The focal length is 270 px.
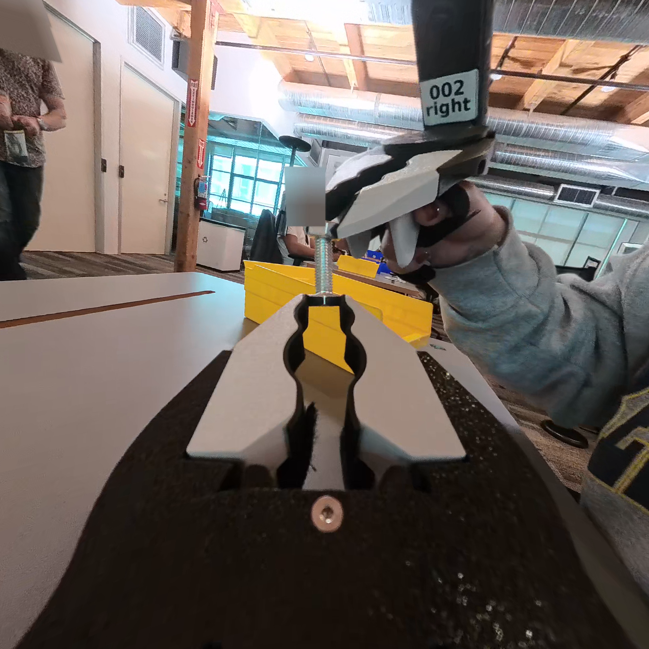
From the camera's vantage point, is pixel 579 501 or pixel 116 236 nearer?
pixel 579 501

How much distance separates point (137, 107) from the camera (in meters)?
3.68

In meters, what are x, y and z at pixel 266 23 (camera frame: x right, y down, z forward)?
(-0.764, -3.993, 3.608)

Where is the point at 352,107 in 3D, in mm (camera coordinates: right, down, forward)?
(427, -3287, 4121)

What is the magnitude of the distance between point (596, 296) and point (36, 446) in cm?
48.5

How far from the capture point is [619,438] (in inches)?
8.71

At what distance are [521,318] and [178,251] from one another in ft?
12.89

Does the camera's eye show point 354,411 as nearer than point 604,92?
Yes

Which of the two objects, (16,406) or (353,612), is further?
(16,406)

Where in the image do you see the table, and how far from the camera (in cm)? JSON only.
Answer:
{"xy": [88, 368], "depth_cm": 25.9}

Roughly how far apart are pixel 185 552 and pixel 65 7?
4946 millimetres

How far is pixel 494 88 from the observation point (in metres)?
3.81

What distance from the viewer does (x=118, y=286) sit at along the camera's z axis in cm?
51.2

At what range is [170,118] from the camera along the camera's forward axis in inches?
164.60

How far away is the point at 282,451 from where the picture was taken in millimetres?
71

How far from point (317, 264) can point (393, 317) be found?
42.3cm

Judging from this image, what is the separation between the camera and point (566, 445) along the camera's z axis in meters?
1.78

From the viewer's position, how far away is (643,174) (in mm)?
3866

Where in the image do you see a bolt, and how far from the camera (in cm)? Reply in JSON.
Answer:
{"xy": [323, 267], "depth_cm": 13.7}
